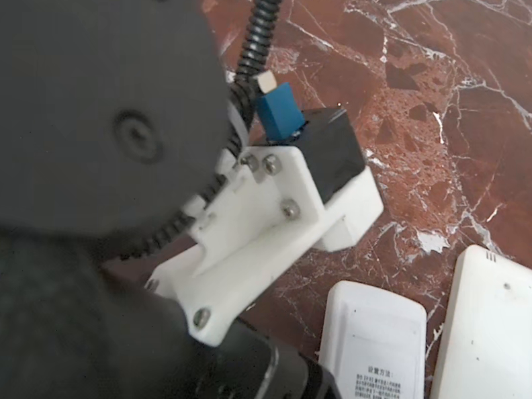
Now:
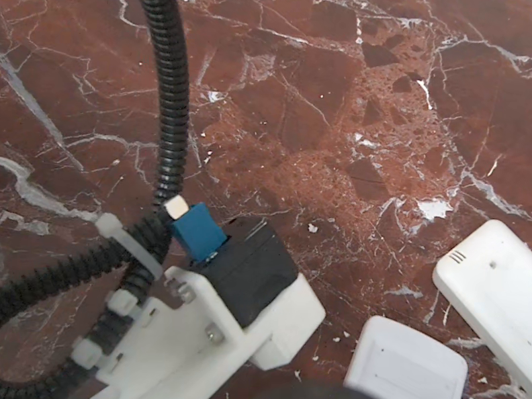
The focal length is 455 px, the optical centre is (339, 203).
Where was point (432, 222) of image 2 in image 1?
[429, 255]
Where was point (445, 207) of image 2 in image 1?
[443, 242]
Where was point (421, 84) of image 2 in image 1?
[436, 116]
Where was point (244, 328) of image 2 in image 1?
moved
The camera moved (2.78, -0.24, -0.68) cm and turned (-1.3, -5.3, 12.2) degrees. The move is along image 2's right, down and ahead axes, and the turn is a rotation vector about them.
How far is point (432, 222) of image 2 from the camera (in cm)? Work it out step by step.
Same point in image 1: (429, 255)
Lens distortion: small
Without the rotation = (429, 255) rotated by (1.3, 5.3, -12.2) degrees = (481, 221)
Disparity in x = 481 − 432 = 49 px
Pixels from centre = 481 − 339 = 142 px
Depth = (focal length × move right − pixels from centre × move ahead) ÷ disparity = (455 × 2.78 − 142 × (-0.68)) ÷ 49 = (1264.9 − (-96.56)) ÷ 49 = 1361.46 ÷ 49 = 27.8 cm
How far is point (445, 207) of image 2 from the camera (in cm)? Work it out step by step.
Same point in image 1: (443, 242)
Lens distortion: small
Without the rotation = (443, 242) rotated by (1.3, 5.3, -12.2) degrees = (493, 205)
Disparity in x = 493 − 445 = 48 px
Pixels from centre = 493 − 339 = 154 px
Depth = (focal length × move right − pixels from centre × move ahead) ÷ disparity = (455 × 2.78 − 154 × (-0.68)) ÷ 48 = (1264.9 − (-104.72)) ÷ 48 = 1369.62 ÷ 48 = 28.5 cm
